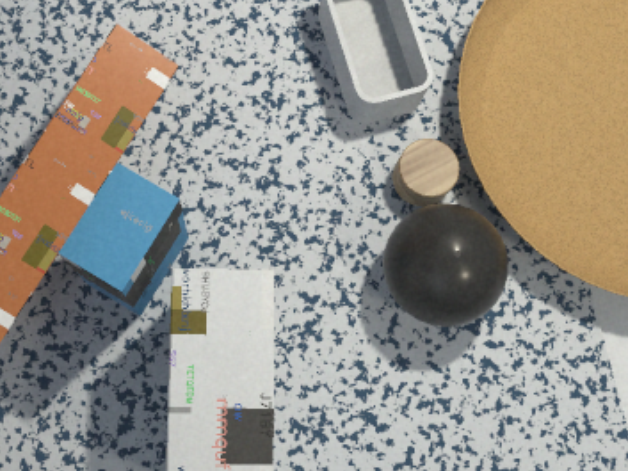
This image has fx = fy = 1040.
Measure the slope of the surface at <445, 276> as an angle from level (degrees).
23
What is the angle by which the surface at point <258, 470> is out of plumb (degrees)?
90
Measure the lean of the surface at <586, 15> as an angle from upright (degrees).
90
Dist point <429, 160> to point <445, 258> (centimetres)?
7.4
